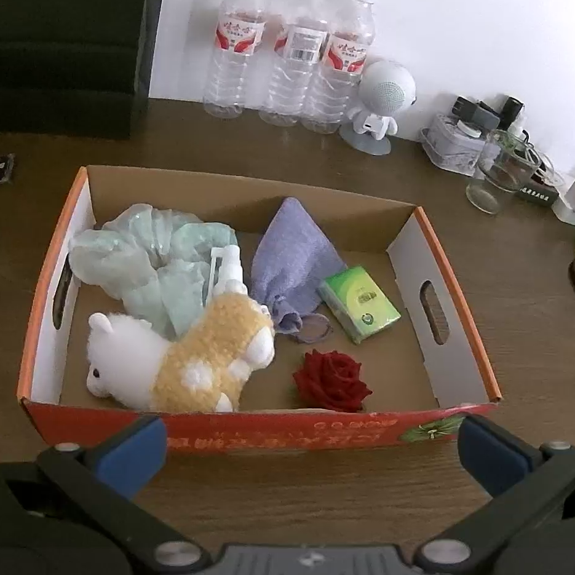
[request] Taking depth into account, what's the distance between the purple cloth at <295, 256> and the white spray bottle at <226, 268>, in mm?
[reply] 61 mm
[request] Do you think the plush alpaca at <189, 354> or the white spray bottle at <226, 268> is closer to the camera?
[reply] The plush alpaca
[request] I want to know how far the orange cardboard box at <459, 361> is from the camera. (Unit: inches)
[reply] 14.9 in
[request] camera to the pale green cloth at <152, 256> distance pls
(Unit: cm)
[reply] 36.0 cm
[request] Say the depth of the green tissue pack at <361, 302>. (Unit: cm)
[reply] 41.7 cm
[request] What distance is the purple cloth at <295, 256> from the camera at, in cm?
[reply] 39.4 cm
